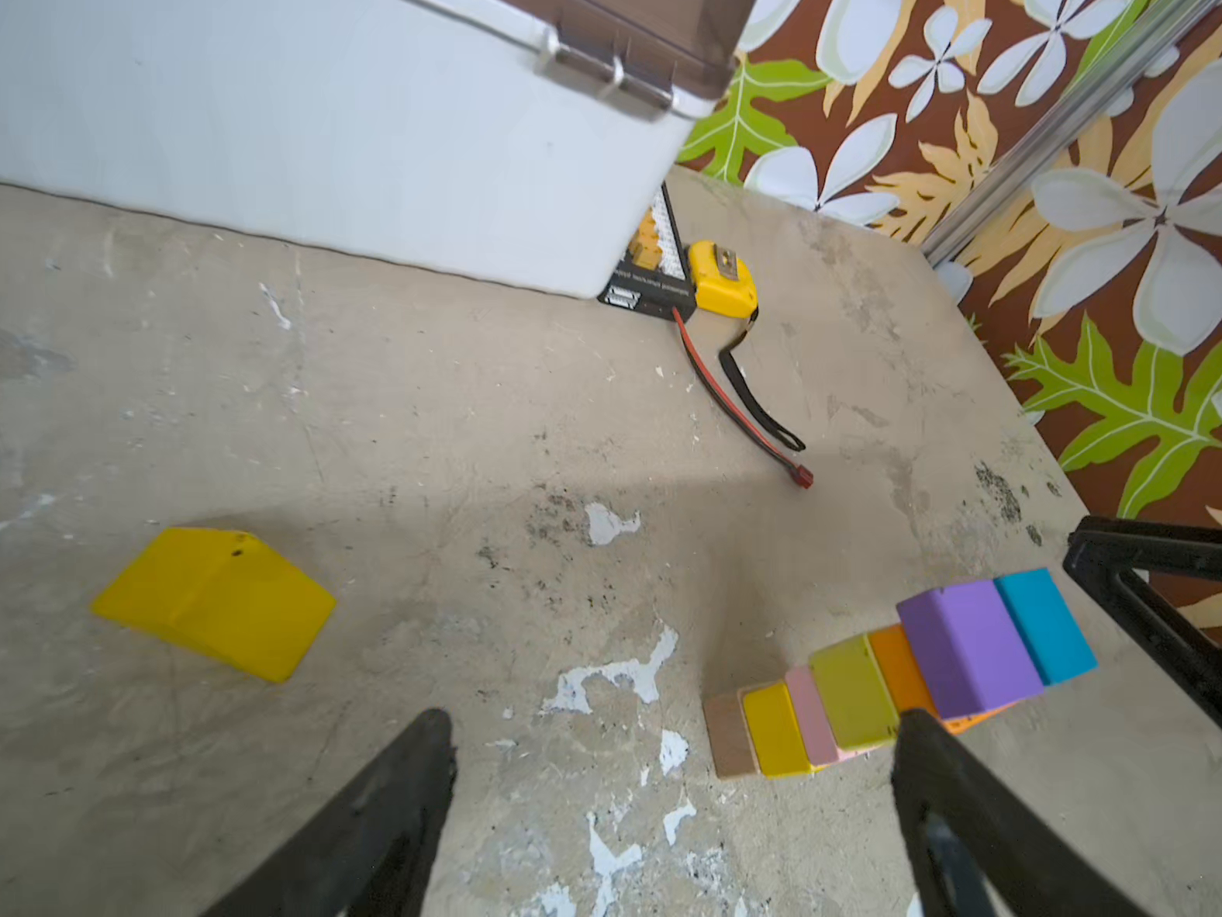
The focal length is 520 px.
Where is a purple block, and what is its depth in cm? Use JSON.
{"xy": [969, 650], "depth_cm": 13.6}
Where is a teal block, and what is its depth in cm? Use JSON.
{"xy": [1047, 628], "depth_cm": 16.0}
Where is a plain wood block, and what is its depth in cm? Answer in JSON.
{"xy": [732, 750], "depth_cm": 21.7}
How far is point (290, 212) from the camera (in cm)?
23.2
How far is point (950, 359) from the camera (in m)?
0.56
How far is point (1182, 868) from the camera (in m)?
0.34
